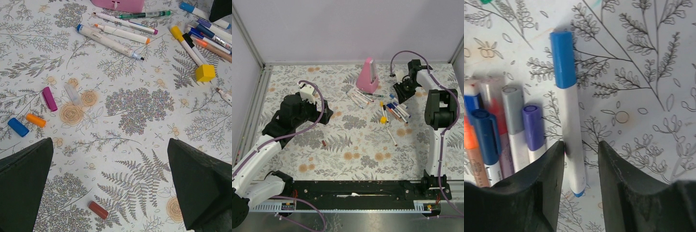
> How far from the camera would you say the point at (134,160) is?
35.1 cm
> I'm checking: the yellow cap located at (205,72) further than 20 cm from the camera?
yes
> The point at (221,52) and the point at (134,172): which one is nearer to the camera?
the point at (134,172)
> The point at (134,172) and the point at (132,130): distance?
7.1 cm
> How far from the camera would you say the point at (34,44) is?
37.3 cm
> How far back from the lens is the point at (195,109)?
40.2 cm
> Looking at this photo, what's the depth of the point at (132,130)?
36.5 cm
